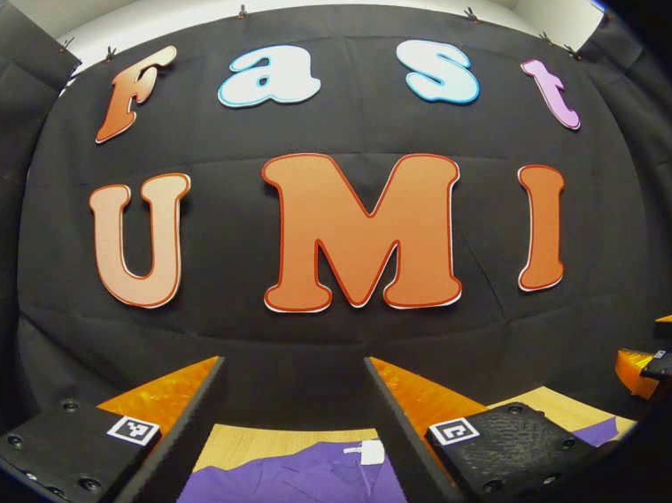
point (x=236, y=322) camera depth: 0.533 meters
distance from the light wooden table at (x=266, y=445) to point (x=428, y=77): 1.081 meters
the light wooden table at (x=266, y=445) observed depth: 0.531 meters
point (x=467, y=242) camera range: 0.521 meters
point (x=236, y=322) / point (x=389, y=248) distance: 0.342 meters
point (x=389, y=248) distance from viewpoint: 0.521 meters
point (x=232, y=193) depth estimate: 0.517 meters
